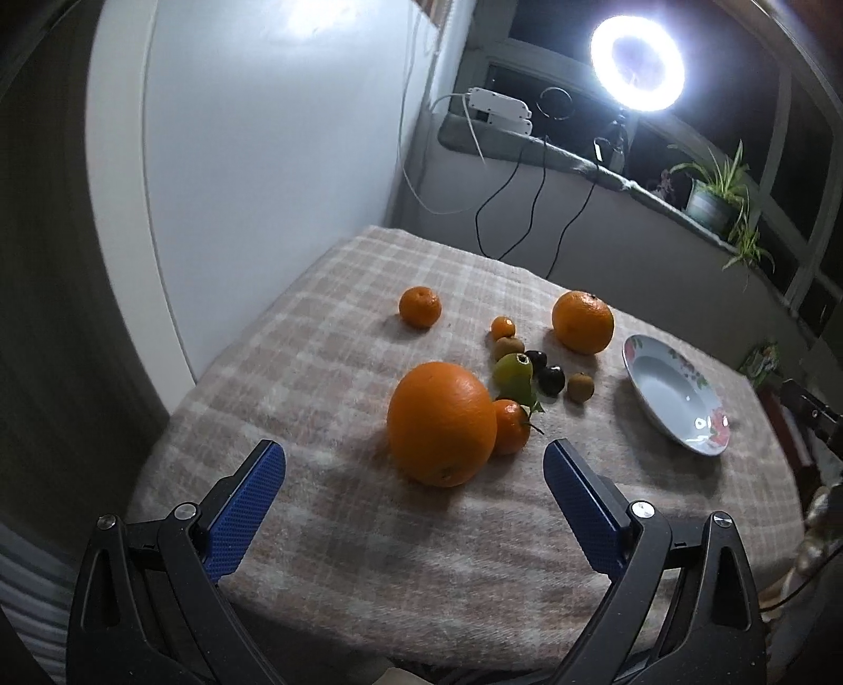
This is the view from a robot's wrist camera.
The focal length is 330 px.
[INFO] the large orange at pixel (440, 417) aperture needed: 2.4 inches.
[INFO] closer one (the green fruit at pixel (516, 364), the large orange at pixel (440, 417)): The large orange.
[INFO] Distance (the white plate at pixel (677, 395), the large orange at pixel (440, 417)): 13.5 inches.
